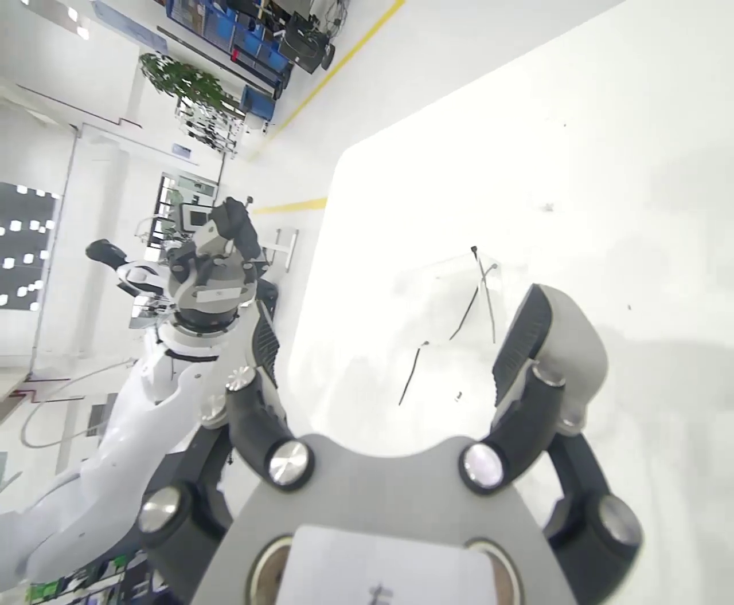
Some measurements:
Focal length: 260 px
distance from camera to point column 227, row 74? (Unit: meters) -> 4.43 m.
Of point column 90, row 122 and point column 424, row 24, is the latter farther from the camera? -> No.
What's the straight distance from point column 543, row 472 over to point column 90, row 122? (Unit: meters) -> 8.49 m.
Which is more close to camera, point column 345, row 121 or point column 601, row 228? -> Point column 601, row 228.
Depth comparison between point column 395, row 229 and point column 543, row 472: which is farther? -> Point column 395, row 229.
Next, the distance between point column 424, row 24 and point column 345, row 121. (Unit: meters) -> 0.96 m.
Distance, point column 227, row 74 to point column 601, row 228? (Unit: meters) -> 6.28 m.
